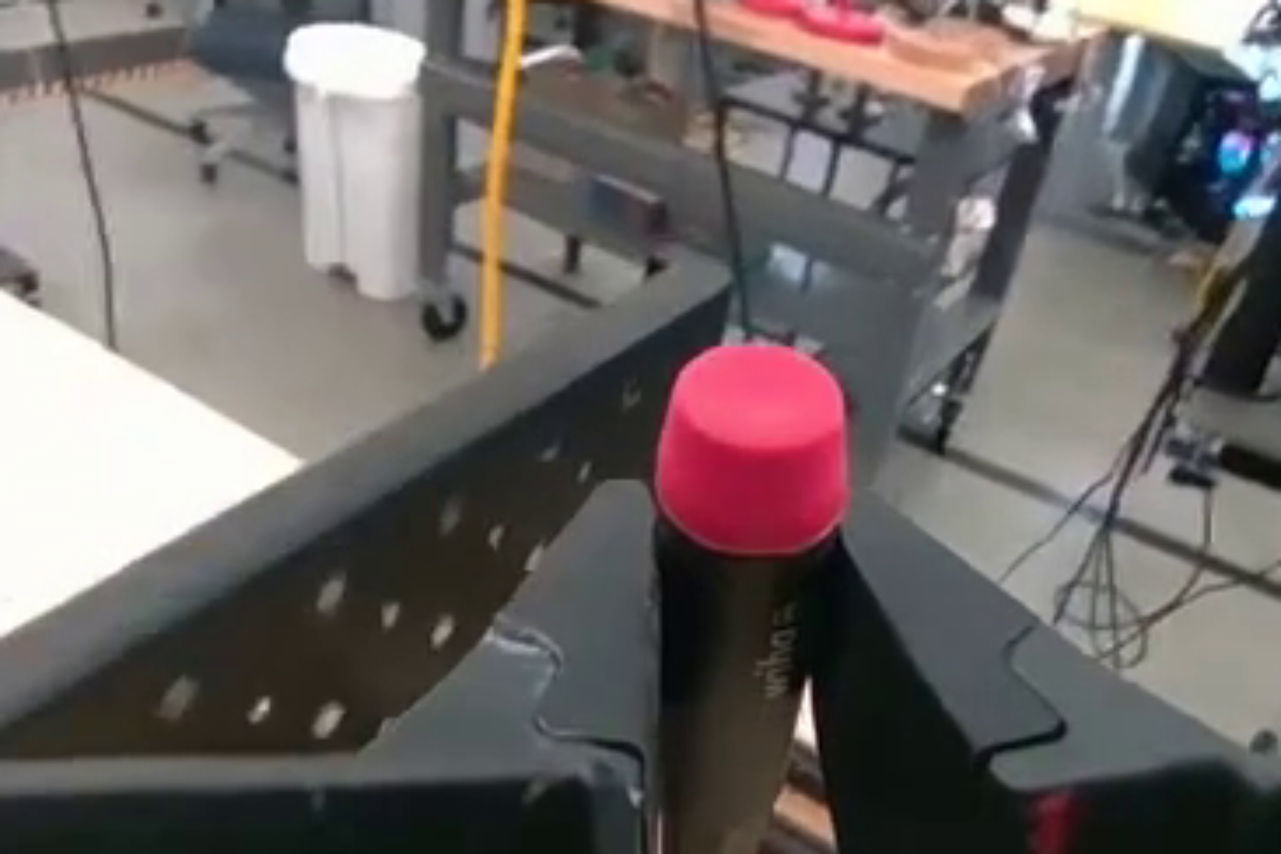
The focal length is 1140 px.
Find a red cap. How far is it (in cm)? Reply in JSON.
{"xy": [754, 456], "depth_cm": 8.6}
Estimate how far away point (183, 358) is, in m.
2.645
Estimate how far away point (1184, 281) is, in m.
3.828
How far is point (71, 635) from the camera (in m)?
0.127
